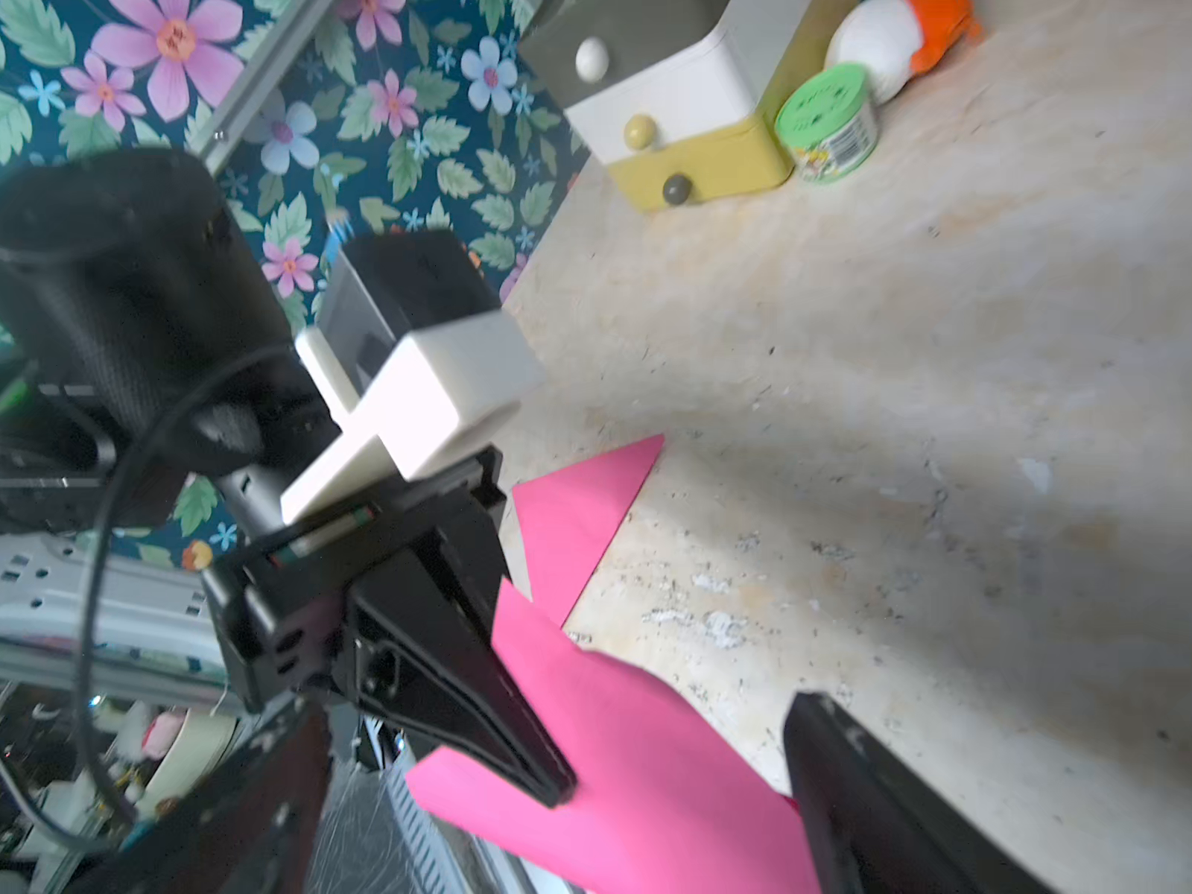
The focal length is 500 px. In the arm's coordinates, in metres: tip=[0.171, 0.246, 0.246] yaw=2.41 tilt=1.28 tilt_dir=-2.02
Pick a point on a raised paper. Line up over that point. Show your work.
Raised paper: at (644, 742)
Going straight down, the gripper lands at: (680, 760)
Offset right in the picture ≈ -0.008 m
Offset up in the picture ≈ 0.005 m
Picture right, in the arm's axes = (cos(yaw), sin(yaw)) = (cos(2.41), sin(2.41)) = (-0.744, 0.668)
Picture up, in the arm's axes = (-sin(yaw), cos(yaw)) = (-0.668, -0.744)
Move = offset right × picture right + offset up × picture up = -0.008 × (-0.744, 0.668) + 0.005 × (-0.668, -0.744) = (0.003, -0.009) m
New position = tip + move = (0.171, 0.246) + (0.003, -0.009) = (0.174, 0.237) m
Length of the move = √(0.003² + (-0.009)²) = 0.009 m
Lined up already (within 0.02 m)? 0.009 < 0.02, so yes
